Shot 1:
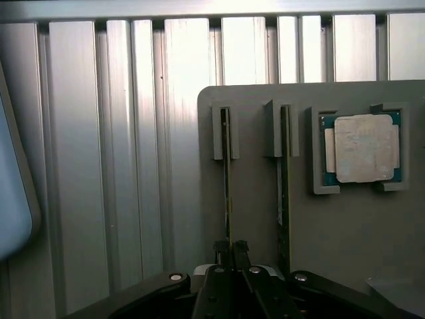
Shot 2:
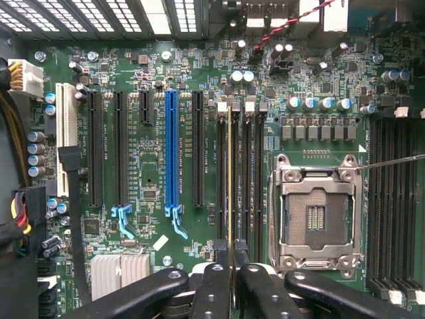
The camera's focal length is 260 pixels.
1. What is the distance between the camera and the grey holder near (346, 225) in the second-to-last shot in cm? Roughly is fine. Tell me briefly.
Approximately 18 cm.
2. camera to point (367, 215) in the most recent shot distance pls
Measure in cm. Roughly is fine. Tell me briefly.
Its depth is about 21 cm.
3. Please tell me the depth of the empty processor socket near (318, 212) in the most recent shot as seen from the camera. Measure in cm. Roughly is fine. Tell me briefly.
21 cm, roughly.
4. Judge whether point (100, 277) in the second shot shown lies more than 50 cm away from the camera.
no
